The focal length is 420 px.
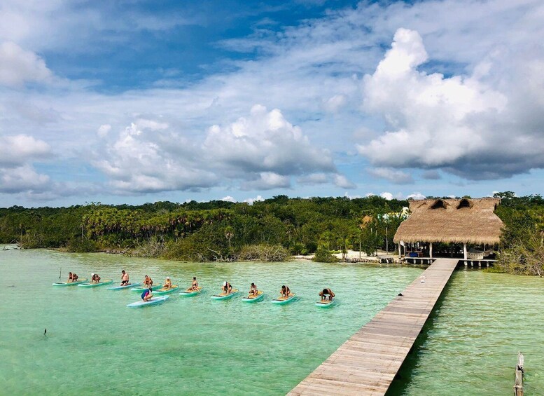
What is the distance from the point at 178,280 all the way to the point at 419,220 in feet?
61.1

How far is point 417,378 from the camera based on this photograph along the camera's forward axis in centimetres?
1038

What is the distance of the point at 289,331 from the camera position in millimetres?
14547

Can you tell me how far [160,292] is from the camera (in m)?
21.3

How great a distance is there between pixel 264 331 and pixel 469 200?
23.7m

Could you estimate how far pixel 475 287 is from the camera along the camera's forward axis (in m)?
22.0

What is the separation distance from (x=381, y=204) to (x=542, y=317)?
195 feet

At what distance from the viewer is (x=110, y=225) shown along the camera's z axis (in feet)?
161

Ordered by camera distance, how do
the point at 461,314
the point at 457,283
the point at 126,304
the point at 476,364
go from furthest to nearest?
1. the point at 457,283
2. the point at 126,304
3. the point at 461,314
4. the point at 476,364

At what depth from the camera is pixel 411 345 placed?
10.8 m

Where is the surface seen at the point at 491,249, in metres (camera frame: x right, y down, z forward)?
(15.96, 3.76, 30.20)

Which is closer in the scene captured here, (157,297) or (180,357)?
(180,357)

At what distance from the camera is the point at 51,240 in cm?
5294

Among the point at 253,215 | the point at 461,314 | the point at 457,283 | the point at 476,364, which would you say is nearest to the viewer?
the point at 476,364

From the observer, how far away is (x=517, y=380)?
855cm

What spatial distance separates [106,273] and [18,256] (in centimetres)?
2046

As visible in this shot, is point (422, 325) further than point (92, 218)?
No

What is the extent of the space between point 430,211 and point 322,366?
86.6ft

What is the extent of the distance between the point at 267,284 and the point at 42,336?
39.9 ft

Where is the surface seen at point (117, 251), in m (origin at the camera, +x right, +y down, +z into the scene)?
(-16.62, 5.79, 44.69)

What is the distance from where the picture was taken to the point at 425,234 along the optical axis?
30.4 meters

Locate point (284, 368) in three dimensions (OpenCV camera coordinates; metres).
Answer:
(0.34, 4.56, 11.15)

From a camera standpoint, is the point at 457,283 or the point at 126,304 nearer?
the point at 126,304
